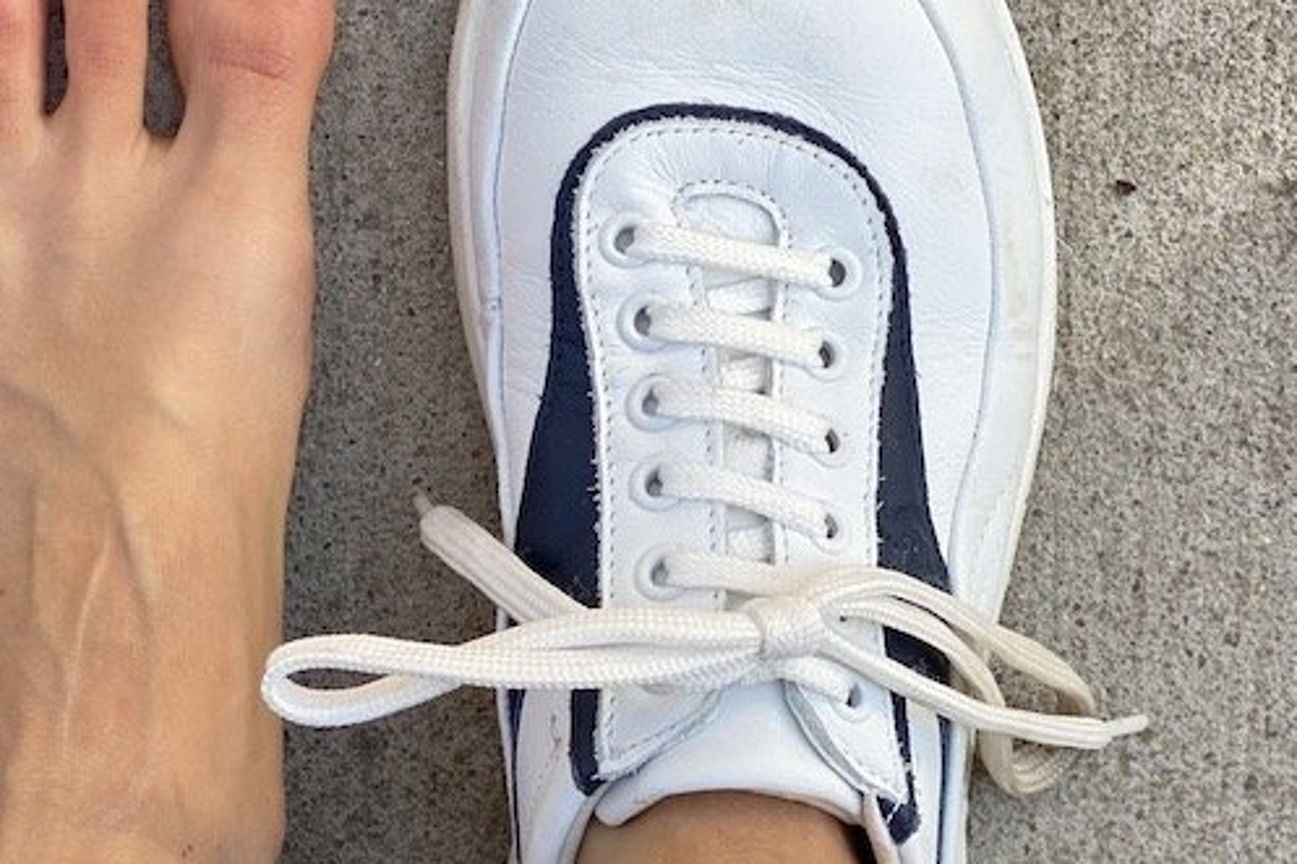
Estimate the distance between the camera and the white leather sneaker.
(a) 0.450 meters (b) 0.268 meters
a
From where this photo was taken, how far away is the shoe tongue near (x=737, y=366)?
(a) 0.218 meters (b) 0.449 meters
b
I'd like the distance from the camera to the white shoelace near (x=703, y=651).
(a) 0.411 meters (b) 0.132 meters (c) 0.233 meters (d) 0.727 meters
a
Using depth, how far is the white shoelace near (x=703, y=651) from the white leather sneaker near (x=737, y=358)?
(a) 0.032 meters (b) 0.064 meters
b
